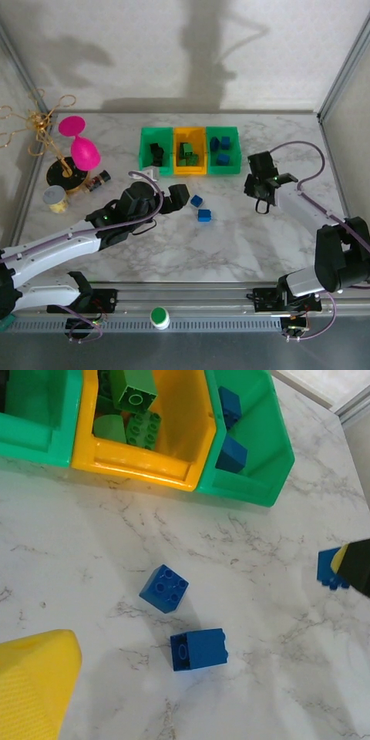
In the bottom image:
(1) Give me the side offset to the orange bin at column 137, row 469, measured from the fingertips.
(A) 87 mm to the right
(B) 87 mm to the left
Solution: B
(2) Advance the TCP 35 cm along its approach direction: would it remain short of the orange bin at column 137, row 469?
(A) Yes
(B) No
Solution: B
